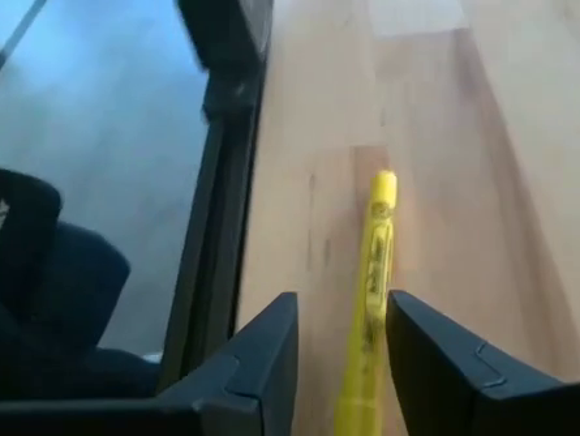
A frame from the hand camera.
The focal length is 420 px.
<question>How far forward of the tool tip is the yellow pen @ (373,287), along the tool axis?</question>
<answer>9 millimeters.</answer>
